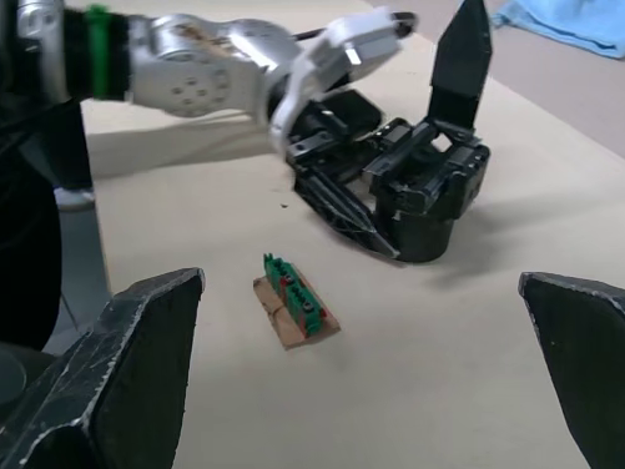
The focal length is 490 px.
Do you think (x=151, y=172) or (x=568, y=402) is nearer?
(x=568, y=402)

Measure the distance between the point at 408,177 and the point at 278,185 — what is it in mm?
111

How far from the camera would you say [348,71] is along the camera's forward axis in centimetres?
27.3

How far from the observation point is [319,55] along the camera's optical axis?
270mm

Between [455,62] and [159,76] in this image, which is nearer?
[455,62]

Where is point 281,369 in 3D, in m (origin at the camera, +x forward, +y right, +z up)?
(0.219, -0.013, -0.060)

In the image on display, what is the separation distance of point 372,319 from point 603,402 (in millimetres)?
167

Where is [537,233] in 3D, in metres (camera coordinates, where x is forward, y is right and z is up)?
(0.293, 0.137, 0.000)

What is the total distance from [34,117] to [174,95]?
0.09 m

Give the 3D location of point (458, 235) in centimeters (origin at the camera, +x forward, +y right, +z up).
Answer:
(29.1, 8.8, -0.1)

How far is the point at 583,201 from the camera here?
320 mm

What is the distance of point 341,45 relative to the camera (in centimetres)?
25.7

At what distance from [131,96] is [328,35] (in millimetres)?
137

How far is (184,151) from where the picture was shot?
0.36 meters

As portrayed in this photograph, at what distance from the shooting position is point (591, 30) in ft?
1.89

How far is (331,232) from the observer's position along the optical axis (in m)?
0.29

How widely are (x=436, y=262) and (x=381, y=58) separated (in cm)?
11.8

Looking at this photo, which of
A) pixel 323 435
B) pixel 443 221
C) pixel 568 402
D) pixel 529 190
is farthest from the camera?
pixel 529 190

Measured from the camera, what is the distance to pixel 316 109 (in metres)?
0.30

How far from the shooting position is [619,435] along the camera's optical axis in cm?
7.2

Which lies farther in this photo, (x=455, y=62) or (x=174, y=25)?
(x=174, y=25)

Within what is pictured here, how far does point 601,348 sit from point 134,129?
1.218 ft

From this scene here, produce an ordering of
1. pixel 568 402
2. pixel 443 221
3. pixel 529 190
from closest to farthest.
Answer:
pixel 568 402, pixel 443 221, pixel 529 190
